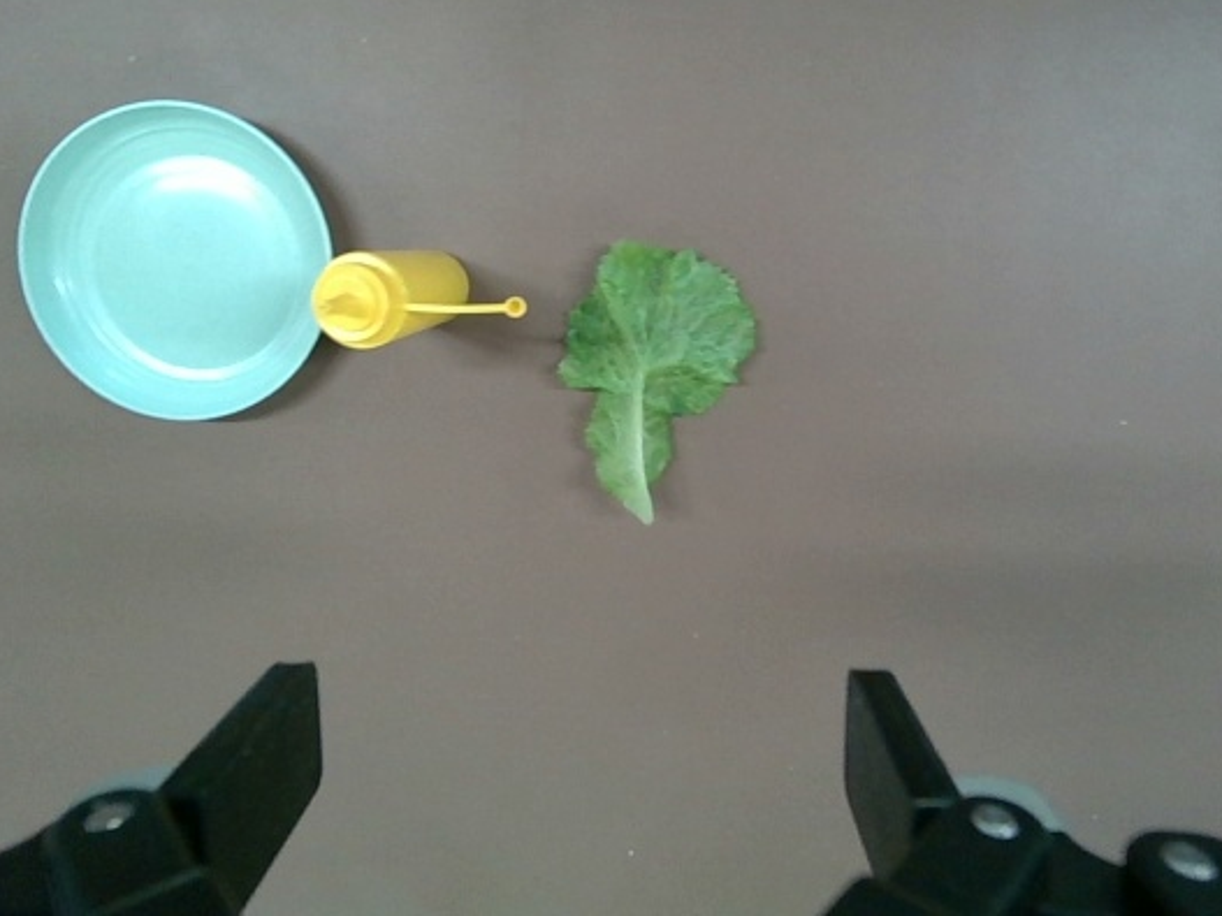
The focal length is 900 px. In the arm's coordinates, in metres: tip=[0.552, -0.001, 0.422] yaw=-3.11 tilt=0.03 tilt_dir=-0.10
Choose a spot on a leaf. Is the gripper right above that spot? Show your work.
Leaf: at (662, 335)
Going straight down, the gripper lands at: (647, 386)
Gap right in the picture ≈ 0.010 m
Gap up in the picture ≈ 0.033 m
Picture right, in the arm's axes = (cos(yaw), sin(yaw)) = (cos(-3.11), sin(-3.11)) = (-1.000, -0.032)
Picture up, in the arm's axes = (-sin(yaw), cos(yaw)) = (0.032, -1.000)
Move = gap right × picture right + gap up × picture up = 0.010 × (-1.000, -0.032) + 0.033 × (0.032, -1.000) = (-0.009, -0.033) m
Target = tip + move = (0.552, -0.001) + (-0.009, -0.033) = (0.543, -0.034) m
Length of the move = √((-0.009)² + (-0.033)²) = 0.034 m
Lined up (within 0.02 m)? 0.034 ≥ 0.02, so no
